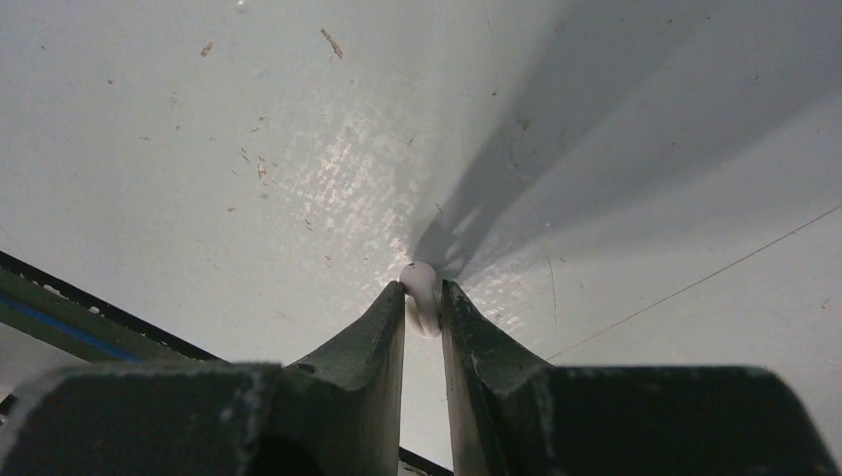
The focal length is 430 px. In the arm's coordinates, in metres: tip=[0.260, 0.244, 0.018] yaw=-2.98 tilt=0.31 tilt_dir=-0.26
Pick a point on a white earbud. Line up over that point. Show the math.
White earbud: at (419, 280)
Going straight down, the gripper lands at: (424, 285)
Offset right in the image ~ -0.002 m
Offset up in the image ~ 0.000 m
Image right, in the arm's axes = (cos(yaw), sin(yaw)) = (cos(-2.98), sin(-2.98)) = (-0.987, -0.161)
Image up, in the arm's axes = (-sin(yaw), cos(yaw)) = (0.161, -0.987)
Move = offset right * image right + offset up * image up = -0.002 * (-0.987, -0.161) + 0.000 * (0.161, -0.987) = (0.002, 0.000) m
Goal = tip + move = (0.260, 0.244) + (0.002, 0.000) = (0.262, 0.244) m
Distance to move = sqrt(0.002**2 + 0.000**2) = 0.002 m
Lined up already (within 0.02 m)? 0.002 < 0.02, so yes
